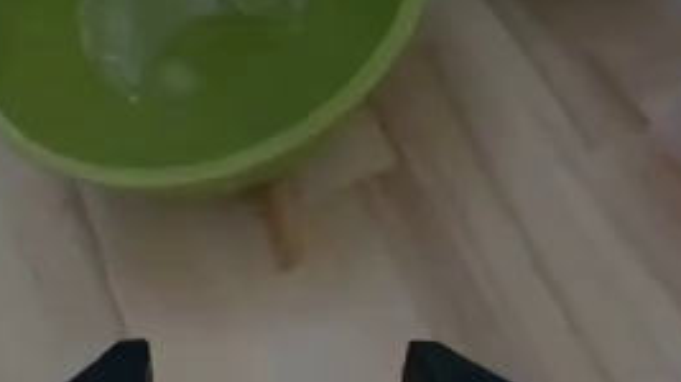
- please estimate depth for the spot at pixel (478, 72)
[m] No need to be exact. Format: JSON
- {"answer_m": 0.38}
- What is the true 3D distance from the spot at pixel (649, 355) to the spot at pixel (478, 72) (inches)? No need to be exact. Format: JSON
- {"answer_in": 5}
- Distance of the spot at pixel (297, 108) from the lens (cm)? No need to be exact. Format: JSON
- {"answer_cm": 37}
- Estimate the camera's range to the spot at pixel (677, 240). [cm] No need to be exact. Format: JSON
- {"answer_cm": 34}
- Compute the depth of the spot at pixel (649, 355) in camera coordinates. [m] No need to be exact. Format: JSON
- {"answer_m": 0.32}
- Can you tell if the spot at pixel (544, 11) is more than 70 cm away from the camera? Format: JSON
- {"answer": false}
